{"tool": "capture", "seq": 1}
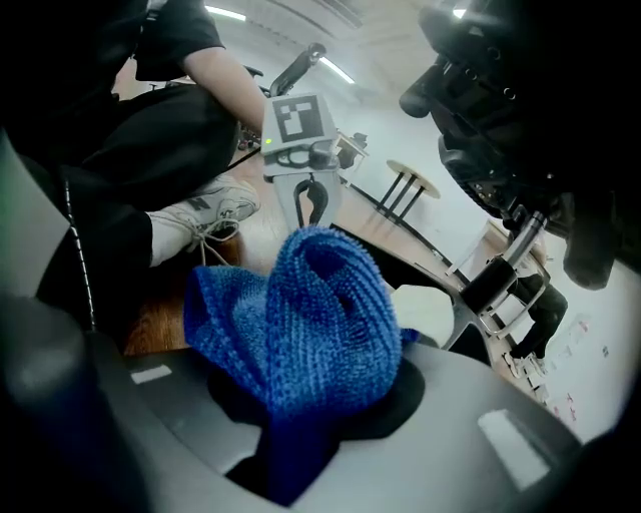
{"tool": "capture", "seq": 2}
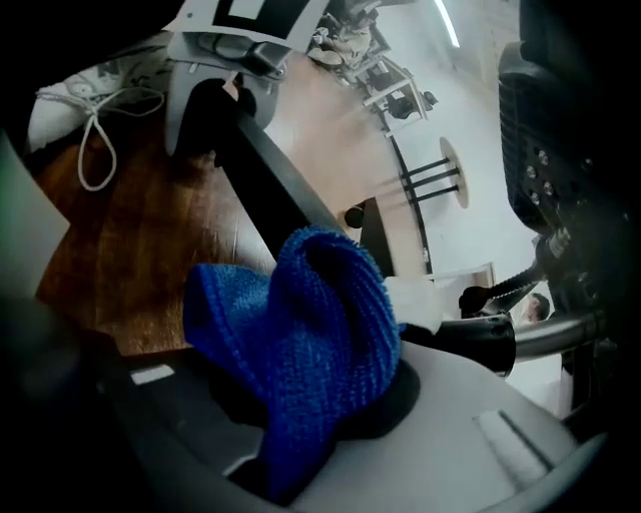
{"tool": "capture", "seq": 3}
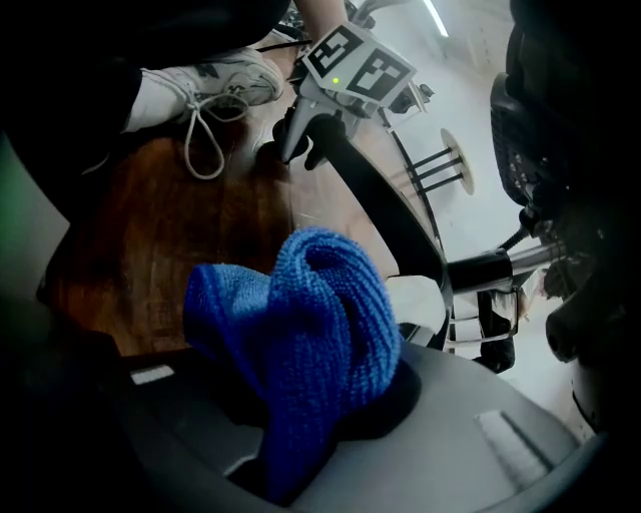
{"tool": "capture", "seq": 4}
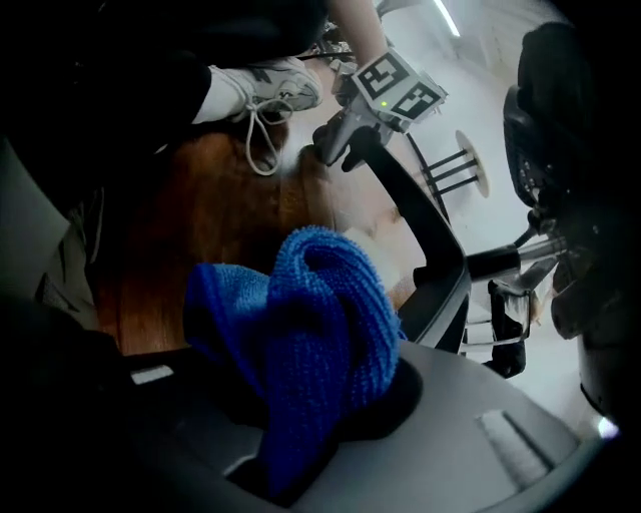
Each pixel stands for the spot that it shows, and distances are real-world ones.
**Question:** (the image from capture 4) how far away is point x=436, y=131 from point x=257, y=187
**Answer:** I'd say 3.18 metres.

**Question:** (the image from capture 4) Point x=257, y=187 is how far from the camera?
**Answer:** Depth: 0.18 metres.

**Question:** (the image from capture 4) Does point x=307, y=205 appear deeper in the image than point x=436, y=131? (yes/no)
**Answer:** No

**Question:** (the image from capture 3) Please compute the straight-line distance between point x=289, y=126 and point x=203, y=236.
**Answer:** approx 0.16 metres

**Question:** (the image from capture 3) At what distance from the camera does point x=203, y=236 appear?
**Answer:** It's roughly 0.14 metres from the lens.

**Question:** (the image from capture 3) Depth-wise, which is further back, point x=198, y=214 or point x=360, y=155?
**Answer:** Looks like point x=360, y=155.

